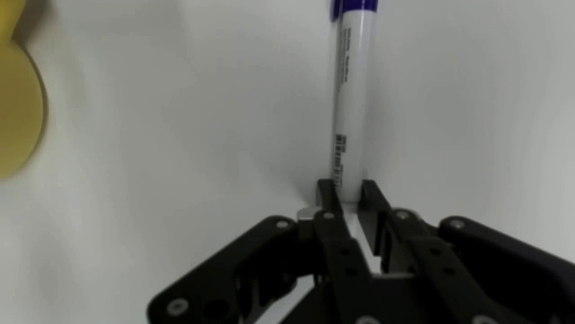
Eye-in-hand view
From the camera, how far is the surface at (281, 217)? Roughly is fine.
5 inches
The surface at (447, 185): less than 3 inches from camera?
No
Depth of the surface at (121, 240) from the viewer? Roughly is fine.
7 inches
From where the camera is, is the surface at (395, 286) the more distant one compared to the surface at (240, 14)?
No
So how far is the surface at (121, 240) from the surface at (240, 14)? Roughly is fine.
5 inches
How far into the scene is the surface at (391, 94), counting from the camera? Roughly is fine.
6 inches
